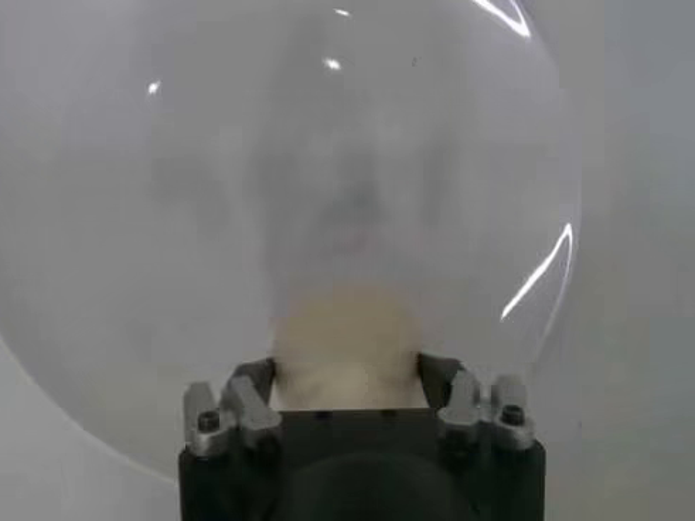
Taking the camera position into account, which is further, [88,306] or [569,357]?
[569,357]

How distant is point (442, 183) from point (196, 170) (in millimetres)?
137

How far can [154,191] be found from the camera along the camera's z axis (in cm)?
23.8

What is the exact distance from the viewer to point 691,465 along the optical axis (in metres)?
0.299

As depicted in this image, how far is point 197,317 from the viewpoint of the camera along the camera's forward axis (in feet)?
0.784

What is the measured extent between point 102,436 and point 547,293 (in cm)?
25.3

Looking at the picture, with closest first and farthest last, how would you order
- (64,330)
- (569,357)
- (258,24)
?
(64,330) → (258,24) → (569,357)

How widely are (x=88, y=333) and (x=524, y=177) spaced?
0.251m

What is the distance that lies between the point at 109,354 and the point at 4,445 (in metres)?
0.066

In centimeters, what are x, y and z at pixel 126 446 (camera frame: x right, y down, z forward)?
(-10.9, 9.2, 22.5)

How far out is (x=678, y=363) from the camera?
0.991 feet

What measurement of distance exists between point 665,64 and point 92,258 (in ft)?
1.222

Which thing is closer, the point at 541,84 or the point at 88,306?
the point at 88,306

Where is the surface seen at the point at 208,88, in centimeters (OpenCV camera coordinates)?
(-7.4, -9.1, 24.7)

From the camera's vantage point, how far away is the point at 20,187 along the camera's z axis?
8.45 inches

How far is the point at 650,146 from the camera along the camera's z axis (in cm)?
30.7

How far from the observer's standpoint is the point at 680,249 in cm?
30.7

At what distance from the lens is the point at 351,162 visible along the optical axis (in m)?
0.263

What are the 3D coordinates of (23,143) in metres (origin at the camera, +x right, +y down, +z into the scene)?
(-0.153, -0.055, 0.215)

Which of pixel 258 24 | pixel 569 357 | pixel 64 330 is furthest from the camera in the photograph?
pixel 569 357

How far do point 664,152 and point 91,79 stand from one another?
34.6cm

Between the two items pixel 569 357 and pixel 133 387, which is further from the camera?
pixel 569 357

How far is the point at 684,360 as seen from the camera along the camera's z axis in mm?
303
